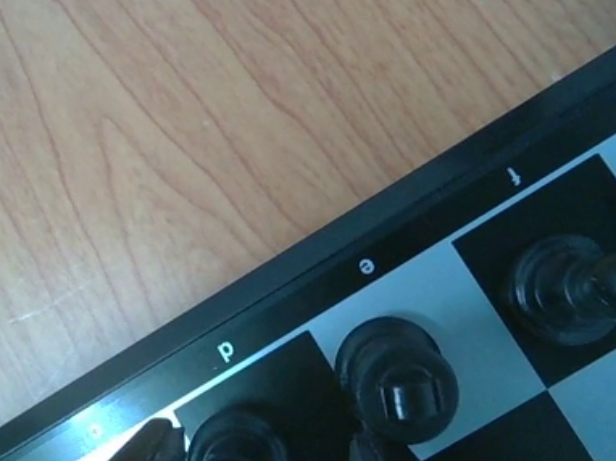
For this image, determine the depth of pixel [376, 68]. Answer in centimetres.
14.2 cm.

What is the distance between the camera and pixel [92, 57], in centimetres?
14.9 cm.

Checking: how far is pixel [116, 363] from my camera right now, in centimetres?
12.5 cm.

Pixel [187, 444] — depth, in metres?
0.122 m.

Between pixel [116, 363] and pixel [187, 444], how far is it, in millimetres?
22 mm.

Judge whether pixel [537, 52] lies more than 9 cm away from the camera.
Yes.

